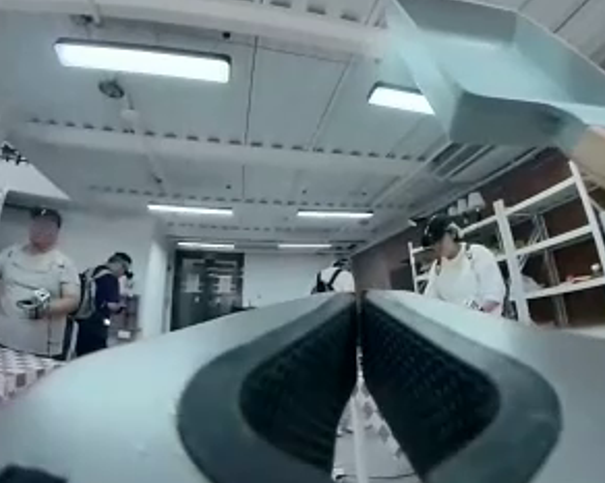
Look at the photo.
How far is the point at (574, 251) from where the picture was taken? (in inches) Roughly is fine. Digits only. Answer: 105
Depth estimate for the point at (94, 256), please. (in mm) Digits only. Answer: 5471
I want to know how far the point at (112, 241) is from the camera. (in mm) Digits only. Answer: 5556
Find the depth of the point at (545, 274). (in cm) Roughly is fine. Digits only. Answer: 300
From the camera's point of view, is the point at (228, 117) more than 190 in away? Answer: No
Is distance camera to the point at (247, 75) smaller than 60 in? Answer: No
